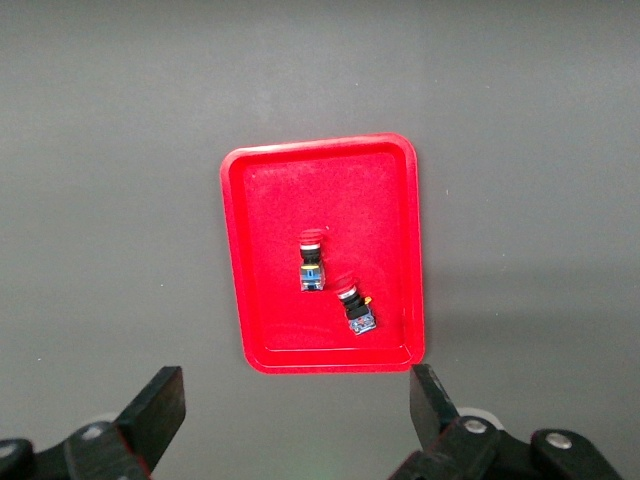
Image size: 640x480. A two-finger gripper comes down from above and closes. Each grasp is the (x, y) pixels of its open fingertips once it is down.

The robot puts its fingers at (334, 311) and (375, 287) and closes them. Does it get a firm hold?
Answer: Yes

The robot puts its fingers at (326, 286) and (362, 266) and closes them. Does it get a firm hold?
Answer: No

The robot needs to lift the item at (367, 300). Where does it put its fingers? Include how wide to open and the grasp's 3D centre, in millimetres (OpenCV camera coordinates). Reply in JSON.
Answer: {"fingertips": [[339, 312], [377, 296]], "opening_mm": 61, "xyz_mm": [52, 87, 565]}

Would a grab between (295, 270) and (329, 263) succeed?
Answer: Yes

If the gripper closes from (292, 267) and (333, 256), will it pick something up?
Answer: Yes

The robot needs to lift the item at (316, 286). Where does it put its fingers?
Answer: [[295, 266], [330, 264]]

